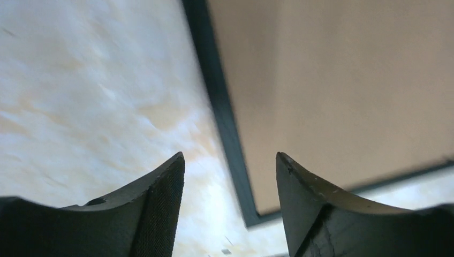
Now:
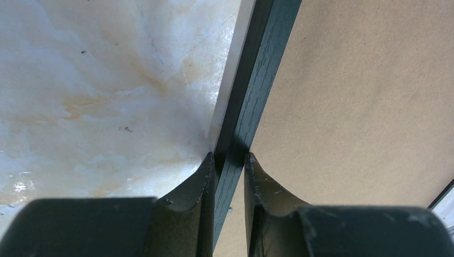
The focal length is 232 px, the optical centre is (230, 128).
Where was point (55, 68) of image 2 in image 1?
out of view
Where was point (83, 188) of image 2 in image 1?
[11, 96]
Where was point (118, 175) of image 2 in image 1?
[32, 82]
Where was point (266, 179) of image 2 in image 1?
on the gripper
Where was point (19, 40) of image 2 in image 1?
out of view
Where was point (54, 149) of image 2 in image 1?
out of view
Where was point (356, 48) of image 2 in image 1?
out of view
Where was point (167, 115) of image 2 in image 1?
[39, 13]
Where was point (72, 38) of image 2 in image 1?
out of view
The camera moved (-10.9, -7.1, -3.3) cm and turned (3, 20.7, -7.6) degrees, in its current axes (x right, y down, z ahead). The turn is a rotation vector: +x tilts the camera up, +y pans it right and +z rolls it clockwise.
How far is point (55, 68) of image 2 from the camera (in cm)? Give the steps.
In image 1: out of view, so can't triangulate
Depth ≈ 9.3 cm
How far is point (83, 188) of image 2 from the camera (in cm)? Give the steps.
In image 1: (11, 96)
Lens distortion: small
Without the rotation = (11, 96) rotated by (-3, -20.7, 7.6) degrees = (-228, 37)
Shift in x = -228 − 83 = -311 px
Pixels from centre = -228 − 230 = -458 px
Depth = (focal length × move right − pixels from centre × move ahead) / shift = (232 × (-10.9) − (-458) × (-3.3)) / (-311) = (-2528.8 − 1511.4) / (-311) = -4040.2 / (-311) = 13.0 cm
